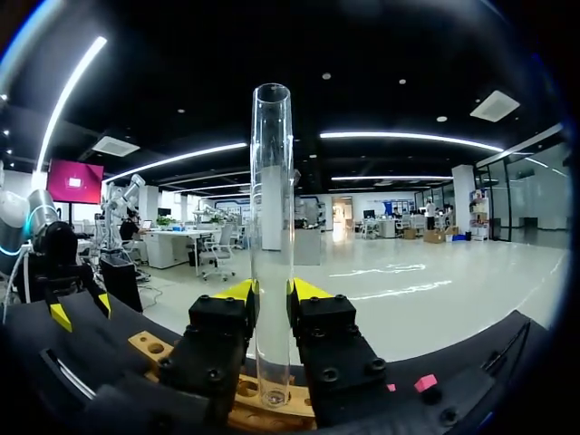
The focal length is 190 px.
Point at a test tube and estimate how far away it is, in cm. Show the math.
Position in the image: (270, 149)
Endpoints: (250, 245), (292, 245)
Size in pixels = 292 − 250 = 42 px
Physical size ≈ 2.3 cm
Depth = focal length × physical size / size in pixels = 190 × 2.3 / 42 = 10.4 cm
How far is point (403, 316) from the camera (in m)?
1.447
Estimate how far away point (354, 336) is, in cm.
6.7
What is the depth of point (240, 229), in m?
5.235
